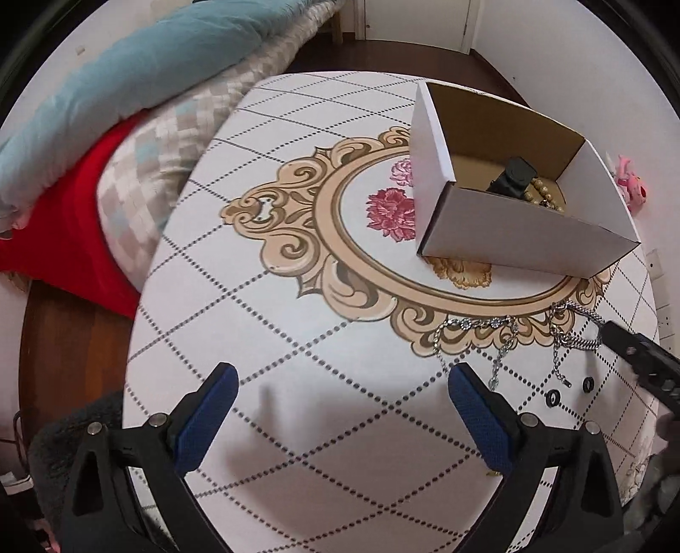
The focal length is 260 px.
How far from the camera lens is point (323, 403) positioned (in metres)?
0.139

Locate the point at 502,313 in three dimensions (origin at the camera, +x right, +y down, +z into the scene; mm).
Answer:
(109, 17, 152)

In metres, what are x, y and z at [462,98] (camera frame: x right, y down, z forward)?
(0.094, -0.149, 0.147)

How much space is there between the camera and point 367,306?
15.9cm

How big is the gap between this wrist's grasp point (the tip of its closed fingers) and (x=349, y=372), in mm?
21

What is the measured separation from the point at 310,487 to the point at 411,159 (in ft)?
0.816

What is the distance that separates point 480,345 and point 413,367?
47 mm

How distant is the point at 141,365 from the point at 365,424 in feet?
0.546

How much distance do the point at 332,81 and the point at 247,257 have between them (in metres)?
0.271

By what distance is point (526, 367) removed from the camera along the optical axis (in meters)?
0.138

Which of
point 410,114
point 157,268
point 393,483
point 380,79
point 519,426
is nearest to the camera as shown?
point 519,426

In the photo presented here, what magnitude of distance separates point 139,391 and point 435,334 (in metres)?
0.215

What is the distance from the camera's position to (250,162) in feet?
0.686

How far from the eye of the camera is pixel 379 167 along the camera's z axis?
19.9 centimetres

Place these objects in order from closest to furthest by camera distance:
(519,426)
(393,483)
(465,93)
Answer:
(519,426) → (393,483) → (465,93)

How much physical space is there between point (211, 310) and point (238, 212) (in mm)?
80

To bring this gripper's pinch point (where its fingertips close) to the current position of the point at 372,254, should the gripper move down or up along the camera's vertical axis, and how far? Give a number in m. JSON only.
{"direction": "up", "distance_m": 0.057}

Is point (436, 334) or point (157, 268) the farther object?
point (157, 268)

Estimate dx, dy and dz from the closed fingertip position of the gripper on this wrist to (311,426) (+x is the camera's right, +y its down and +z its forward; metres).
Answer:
(-0.018, 0.045, 0.004)

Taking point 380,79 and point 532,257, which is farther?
point 380,79

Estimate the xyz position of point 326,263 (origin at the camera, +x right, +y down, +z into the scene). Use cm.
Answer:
(-1.0, -1.6, 17.0)

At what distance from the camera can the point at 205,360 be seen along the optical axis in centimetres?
14.9

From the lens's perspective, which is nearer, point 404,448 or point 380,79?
point 404,448

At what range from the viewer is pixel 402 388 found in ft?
0.461

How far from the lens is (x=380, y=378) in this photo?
0.470ft

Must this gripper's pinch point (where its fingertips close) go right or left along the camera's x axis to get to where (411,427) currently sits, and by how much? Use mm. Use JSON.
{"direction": "right", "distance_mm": 40}

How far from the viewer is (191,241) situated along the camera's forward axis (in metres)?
0.181
